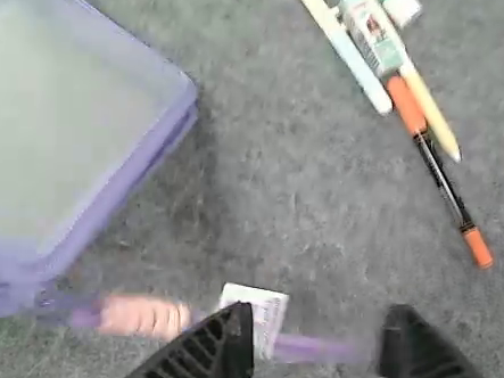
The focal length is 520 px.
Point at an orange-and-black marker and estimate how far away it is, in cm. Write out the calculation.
Position in the image: (403, 99)
Edge pixels: (391, 76), (490, 265)
Span in the image = √((490 - 391)² + (265 - 76)²) = 213 px
Physical span ≈ 14.6 cm
Distance = focal length × physical span / span in the image = 520 × 14.6 / 213 = 35.6 cm
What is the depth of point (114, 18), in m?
0.35
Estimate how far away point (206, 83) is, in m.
0.35
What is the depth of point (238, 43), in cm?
36.0
